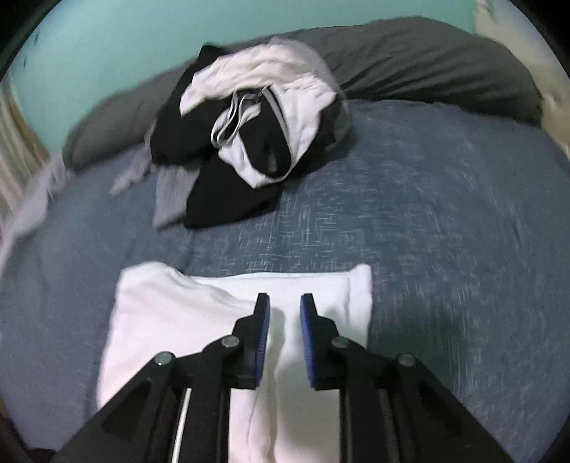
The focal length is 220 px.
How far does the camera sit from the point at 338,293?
0.558 feet

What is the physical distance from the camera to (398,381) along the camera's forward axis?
0.195ft

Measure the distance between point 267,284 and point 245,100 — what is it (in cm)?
27.3

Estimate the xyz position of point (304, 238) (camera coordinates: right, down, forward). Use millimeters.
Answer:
(17, -10, 225)

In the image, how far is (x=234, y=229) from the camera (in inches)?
9.84

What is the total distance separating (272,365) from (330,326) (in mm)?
83

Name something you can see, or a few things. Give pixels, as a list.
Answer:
- dark grey pillow (428, 61)

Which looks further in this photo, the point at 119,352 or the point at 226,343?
the point at 119,352

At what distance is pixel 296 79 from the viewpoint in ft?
0.957

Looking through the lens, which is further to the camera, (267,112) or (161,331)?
(267,112)

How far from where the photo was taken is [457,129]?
11.58 inches

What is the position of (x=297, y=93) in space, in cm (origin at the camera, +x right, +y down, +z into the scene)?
(1.4, -22.5, 26.5)

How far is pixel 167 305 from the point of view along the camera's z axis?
17.3 centimetres

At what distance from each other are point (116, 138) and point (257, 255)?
0.691 meters

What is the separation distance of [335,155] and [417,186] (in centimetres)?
12.5

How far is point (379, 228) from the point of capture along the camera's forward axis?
0.703ft

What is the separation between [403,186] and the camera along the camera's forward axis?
241mm
